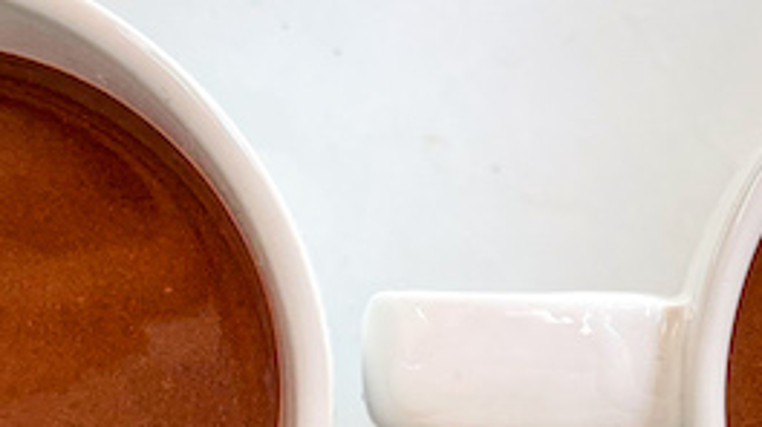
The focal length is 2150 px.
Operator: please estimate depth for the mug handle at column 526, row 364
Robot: It's 0.199 m away.
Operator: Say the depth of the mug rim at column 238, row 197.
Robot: That's 0.200 m.
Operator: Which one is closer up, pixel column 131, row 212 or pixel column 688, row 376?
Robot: Should be pixel column 688, row 376.
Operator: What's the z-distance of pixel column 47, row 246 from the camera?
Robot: I'd say 0.242 m.
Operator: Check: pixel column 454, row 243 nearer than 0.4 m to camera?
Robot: Yes
